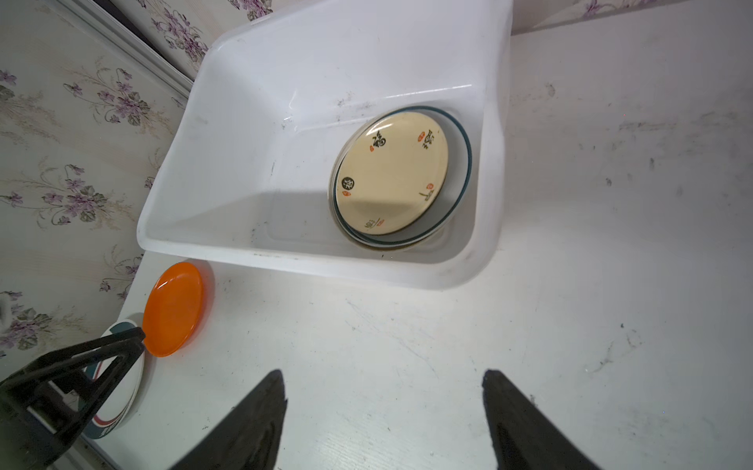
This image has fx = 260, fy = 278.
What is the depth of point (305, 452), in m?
0.319
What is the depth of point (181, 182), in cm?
35.2
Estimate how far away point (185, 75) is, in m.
0.666
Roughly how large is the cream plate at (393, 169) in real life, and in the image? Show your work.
Real size: about 15.2 cm
Edge pixels: (355, 229), (430, 117)
Apparent size = sqrt((430 - 355)^2 + (229 - 117)^2) = 135 px
